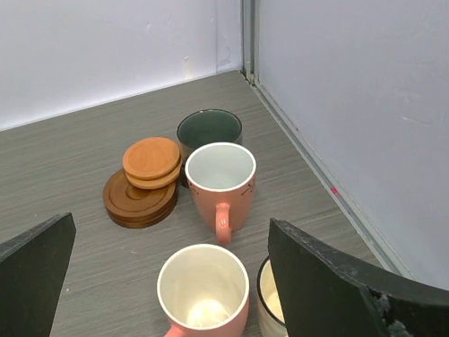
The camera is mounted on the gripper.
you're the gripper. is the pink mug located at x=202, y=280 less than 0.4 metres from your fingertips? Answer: yep
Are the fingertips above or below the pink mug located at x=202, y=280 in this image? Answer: above
